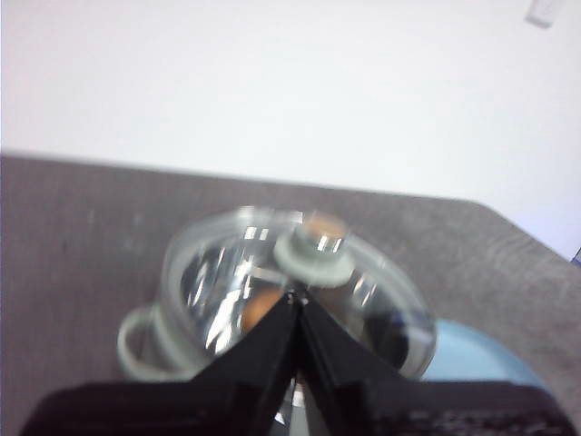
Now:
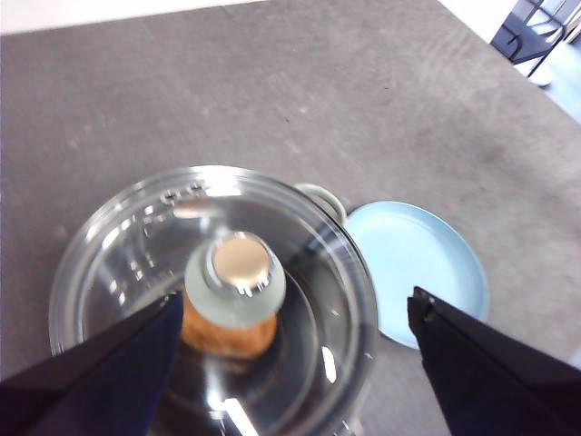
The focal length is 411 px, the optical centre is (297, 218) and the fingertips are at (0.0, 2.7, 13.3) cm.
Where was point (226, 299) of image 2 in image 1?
[307, 255]
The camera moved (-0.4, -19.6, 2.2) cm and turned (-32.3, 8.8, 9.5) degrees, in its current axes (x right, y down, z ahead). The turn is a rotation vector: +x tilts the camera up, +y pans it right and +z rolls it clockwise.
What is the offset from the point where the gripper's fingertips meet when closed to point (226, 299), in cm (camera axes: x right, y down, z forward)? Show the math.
Same point in image 1: (307, 255)
Lens distortion: small
With the camera's turn undone = (307, 255) rotated by (32.3, -8.8, -9.5) degrees = (225, 10)
Shift in y = 10 - 299 = -289 px
Pixels from centre = 10 - 218 = -208 px
Depth = (focal length × move down - pixels from centre × move ahead) / shift = (411 × (-19.6) - (-208) × 2.2) / (-289) = (-8055.6 - (-457.6)) / (-289) = -7598 / (-289) = 26.3 cm
Right of the camera = (x - centre x) × depth / focal length = (226 - 297) × 26.3 / 411 = -4.5 cm
Down from the camera = (y - centre y) × depth / focal length = (299 - 218) × 26.3 / 411 = 5.2 cm
From the fingertips = (right, down, depth) - fingertips = (-4.5, 5.2, 26.3) - (0.0, 2.7, 13.3) = (-4.5, 2.5, 13.0) cm
Is that point where the fingertips would close? no
